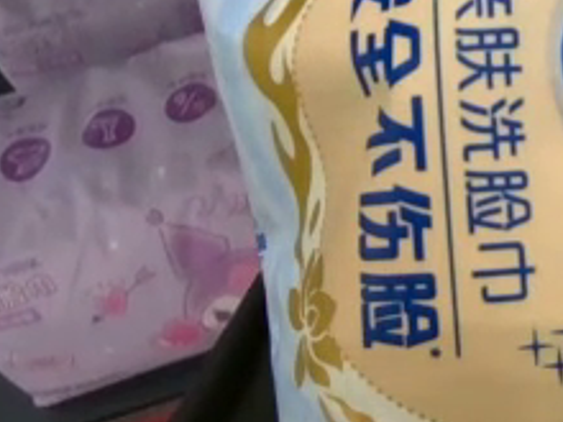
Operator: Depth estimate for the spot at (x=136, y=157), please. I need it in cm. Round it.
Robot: Depth: 32 cm.
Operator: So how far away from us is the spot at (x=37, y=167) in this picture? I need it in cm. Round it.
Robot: I'd estimate 33 cm.
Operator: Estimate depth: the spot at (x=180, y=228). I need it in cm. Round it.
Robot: 31 cm or so.
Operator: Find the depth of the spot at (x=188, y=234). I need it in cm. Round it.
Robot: That's 31 cm.
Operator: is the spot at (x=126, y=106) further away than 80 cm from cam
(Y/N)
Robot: N
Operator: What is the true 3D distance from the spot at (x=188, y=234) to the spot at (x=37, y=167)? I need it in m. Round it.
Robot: Around 0.06 m.
